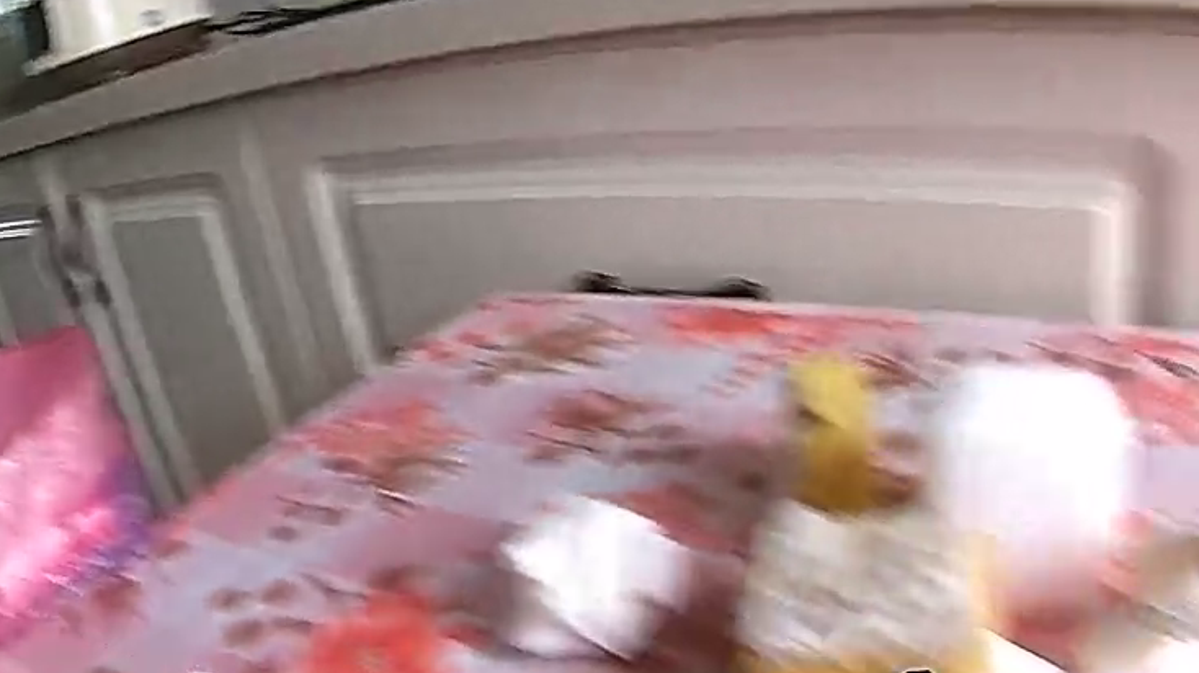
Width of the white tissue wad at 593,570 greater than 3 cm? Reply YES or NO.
YES.
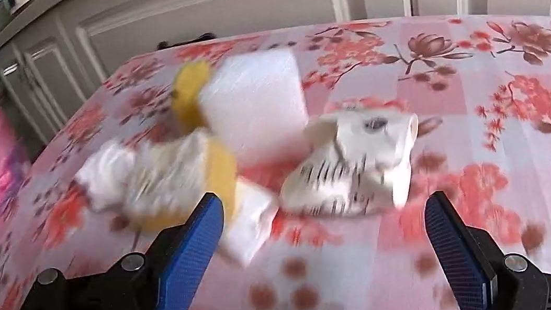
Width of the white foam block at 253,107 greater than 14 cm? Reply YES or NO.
NO.
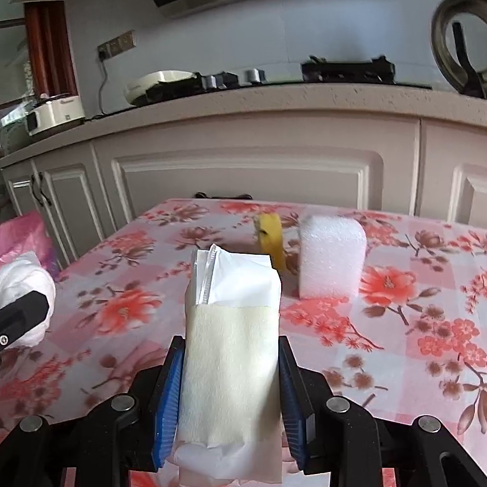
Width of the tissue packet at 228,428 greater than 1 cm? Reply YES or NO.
YES.
